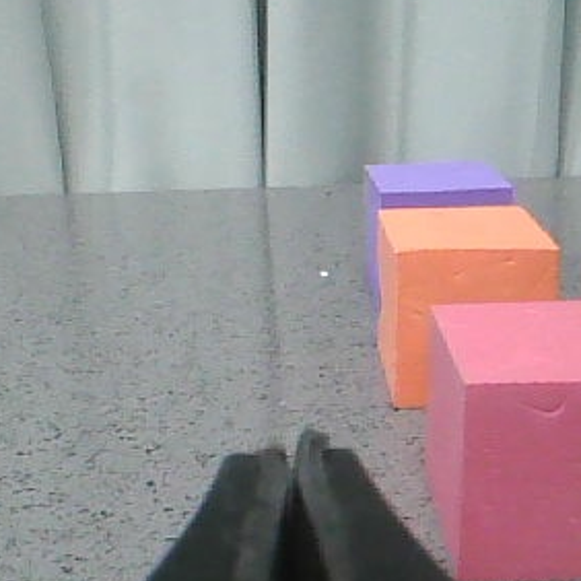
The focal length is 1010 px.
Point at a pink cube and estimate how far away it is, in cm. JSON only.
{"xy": [559, 400], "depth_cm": 25.8}
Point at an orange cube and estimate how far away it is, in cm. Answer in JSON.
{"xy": [458, 252], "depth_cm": 36.0}
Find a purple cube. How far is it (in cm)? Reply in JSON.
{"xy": [417, 184], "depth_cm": 46.6}
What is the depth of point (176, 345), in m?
0.445
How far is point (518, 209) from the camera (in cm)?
40.8
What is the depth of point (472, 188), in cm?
45.5
